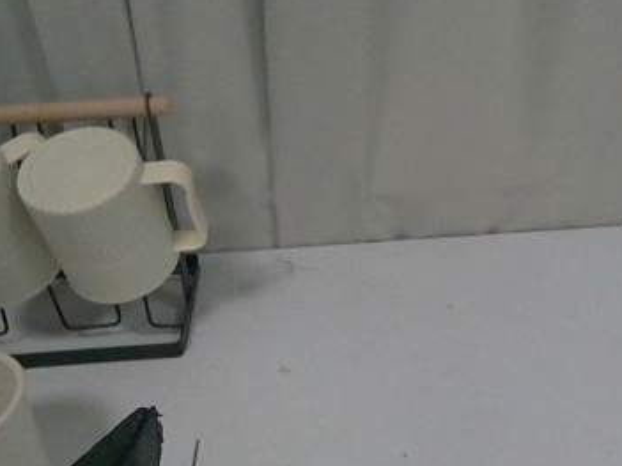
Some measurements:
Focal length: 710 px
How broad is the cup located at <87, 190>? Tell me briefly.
100 mm
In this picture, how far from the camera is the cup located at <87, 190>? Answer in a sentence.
It's roughly 426 mm from the lens.
